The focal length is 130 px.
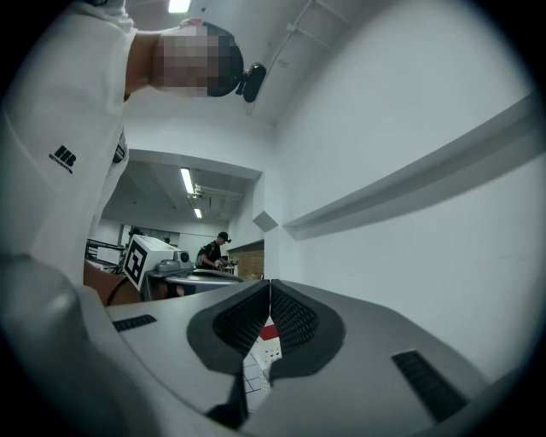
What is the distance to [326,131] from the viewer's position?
2.899 ft

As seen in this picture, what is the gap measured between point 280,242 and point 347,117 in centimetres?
122.6

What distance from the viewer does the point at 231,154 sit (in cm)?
149.9

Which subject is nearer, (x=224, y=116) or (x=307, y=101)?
(x=307, y=101)

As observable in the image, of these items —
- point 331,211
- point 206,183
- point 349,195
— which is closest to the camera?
point 349,195

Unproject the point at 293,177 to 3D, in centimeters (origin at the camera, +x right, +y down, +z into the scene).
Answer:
(20.5, -40.4, 126.3)

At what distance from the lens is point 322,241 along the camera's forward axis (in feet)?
3.410

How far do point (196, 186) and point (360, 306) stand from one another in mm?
4082

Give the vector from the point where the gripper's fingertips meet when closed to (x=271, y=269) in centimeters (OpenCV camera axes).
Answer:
(-1.4, 53.3, 128.5)

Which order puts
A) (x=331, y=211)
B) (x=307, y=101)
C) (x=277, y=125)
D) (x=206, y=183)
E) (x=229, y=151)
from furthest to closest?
(x=206, y=183)
(x=277, y=125)
(x=229, y=151)
(x=307, y=101)
(x=331, y=211)

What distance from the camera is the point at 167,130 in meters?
1.193

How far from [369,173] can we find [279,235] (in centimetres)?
98.3

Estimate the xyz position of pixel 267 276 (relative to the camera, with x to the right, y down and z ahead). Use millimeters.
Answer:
(-73, 712, 1455)

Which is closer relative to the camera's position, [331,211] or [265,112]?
[331,211]

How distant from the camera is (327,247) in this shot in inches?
38.80

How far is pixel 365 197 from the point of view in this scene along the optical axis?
69.4cm

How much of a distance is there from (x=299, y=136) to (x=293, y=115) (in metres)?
0.500

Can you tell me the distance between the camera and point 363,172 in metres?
0.590

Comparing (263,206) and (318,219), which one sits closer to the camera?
(318,219)

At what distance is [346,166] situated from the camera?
0.704m

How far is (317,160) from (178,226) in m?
6.157

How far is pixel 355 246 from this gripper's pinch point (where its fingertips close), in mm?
857

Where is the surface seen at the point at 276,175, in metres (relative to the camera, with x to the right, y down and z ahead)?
(0.041, -0.523, 1.574)

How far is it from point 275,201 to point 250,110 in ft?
5.274

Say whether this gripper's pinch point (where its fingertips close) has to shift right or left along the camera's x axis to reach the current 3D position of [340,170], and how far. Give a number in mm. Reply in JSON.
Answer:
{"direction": "right", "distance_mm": 437}

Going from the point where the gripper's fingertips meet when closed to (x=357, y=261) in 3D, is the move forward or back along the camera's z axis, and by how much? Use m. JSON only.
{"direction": "forward", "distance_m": 0.621}

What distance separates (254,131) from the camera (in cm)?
177.5
